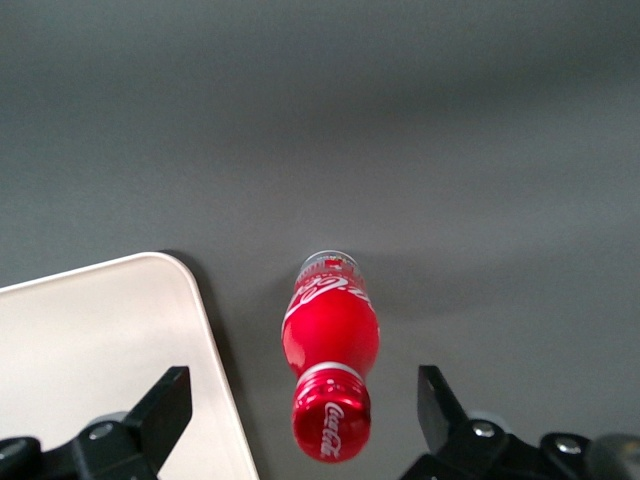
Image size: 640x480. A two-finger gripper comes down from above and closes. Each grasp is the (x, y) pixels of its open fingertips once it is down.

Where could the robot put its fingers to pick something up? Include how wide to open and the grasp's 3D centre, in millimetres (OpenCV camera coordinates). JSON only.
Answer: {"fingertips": [[266, 367], [387, 355]], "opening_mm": 50, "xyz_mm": [1, 50, 160]}

